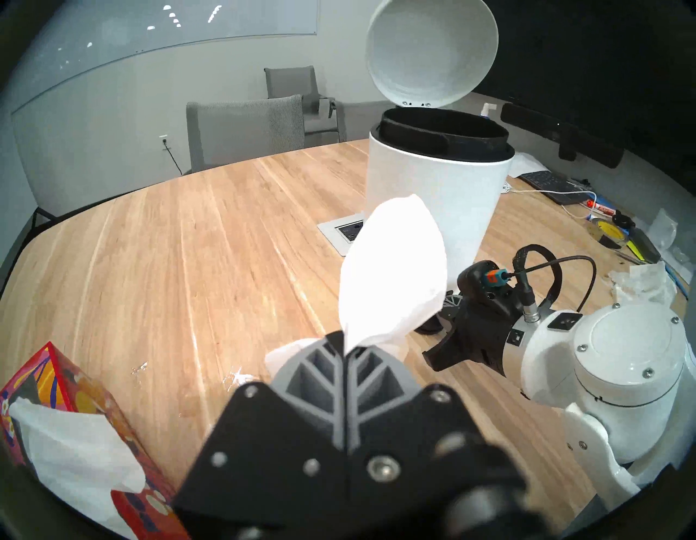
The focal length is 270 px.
Operator: farther from camera: the point at (372,93) or the tissue at (391,270)?
Robot: Of the point at (372,93) and the tissue at (391,270), the camera is farther from the point at (372,93).
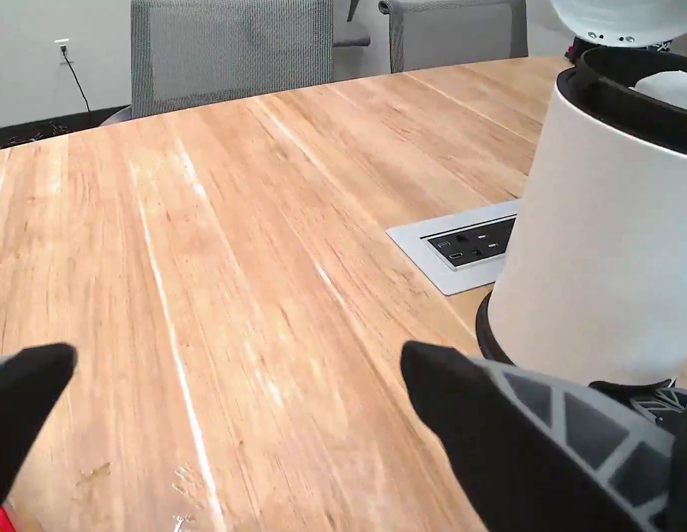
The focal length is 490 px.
Operator: farther from camera: the point at (383,56) or the point at (352,173)?
Robot: Of the point at (383,56) and the point at (352,173), the camera is farther from the point at (383,56).
